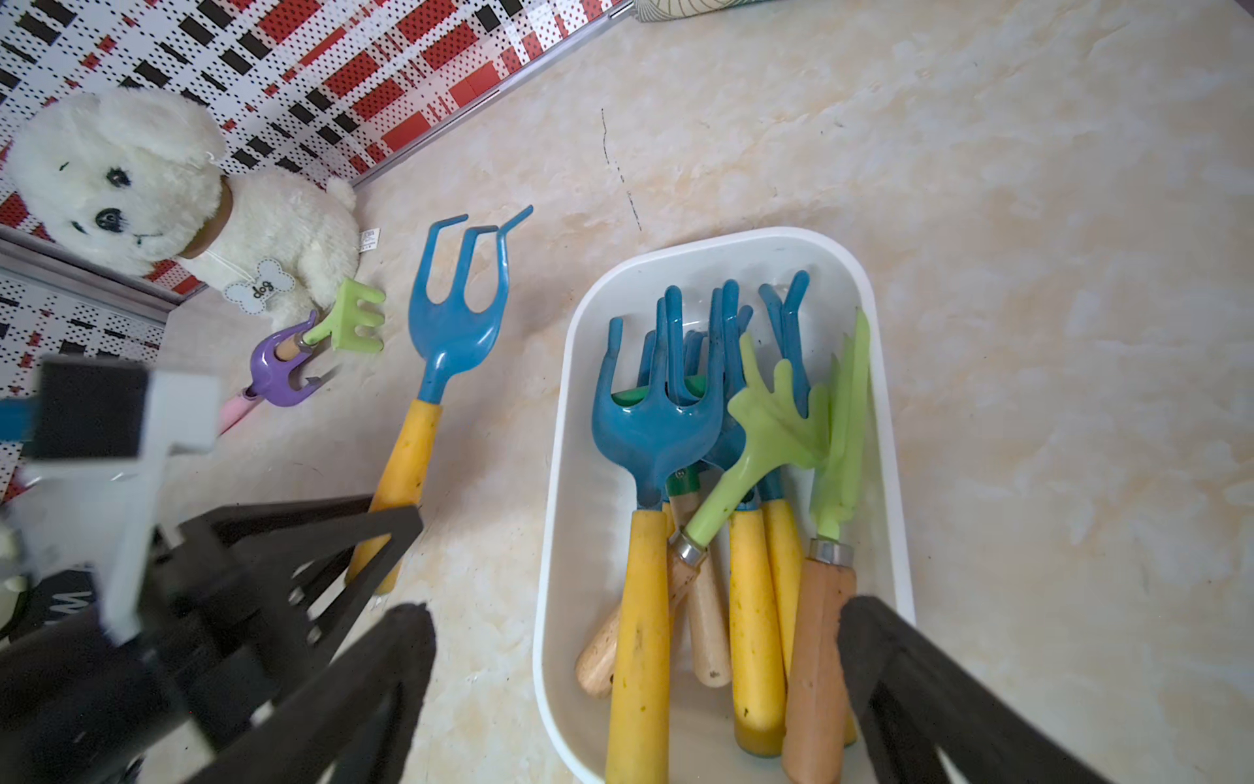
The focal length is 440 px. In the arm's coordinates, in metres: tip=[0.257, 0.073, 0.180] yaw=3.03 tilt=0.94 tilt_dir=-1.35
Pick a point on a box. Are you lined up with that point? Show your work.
Box: at (563, 475)
Where the gripper would land if lowered straight down: (749, 611)
Gap right in the picture ≈ -0.091 m
Gap up in the picture ≈ 0.062 m
Picture right, in the arm's axes = (cos(yaw), sin(yaw)) = (cos(3.03), sin(3.03)) = (-0.994, 0.111)
Picture up, in the arm's axes = (-sin(yaw), cos(yaw)) = (-0.111, -0.994)
Move = gap right · picture right + gap up · picture up = -0.091 · (-0.994, 0.111) + 0.062 · (-0.111, -0.994) = (0.084, -0.072) m
Goal = tip + move = (0.257, 0.073) + (0.084, -0.072) = (0.341, 0.001) m
Length of the move = √(0.084² + (-0.072)²) = 0.111 m
Lined up (within 0.02 m)? 0.111 ≥ 0.02, so no
